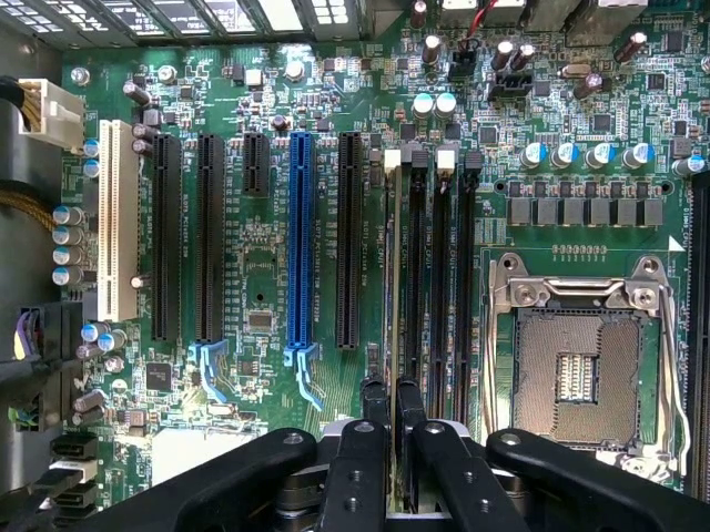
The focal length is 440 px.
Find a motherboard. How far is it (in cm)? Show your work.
Position in the image: (439, 204)
Opposite edges: (57, 261), (691, 241)
Span in pixels = √((691 − 57)² + (261 − 241)²) = 634 px
True span ≈ 27.1 cm
Depth = focal length × true span / span in pixels = 440 × 27.1 / 634 = 18.8 cm
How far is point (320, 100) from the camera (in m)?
0.190
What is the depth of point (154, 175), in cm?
18.8
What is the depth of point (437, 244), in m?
0.183
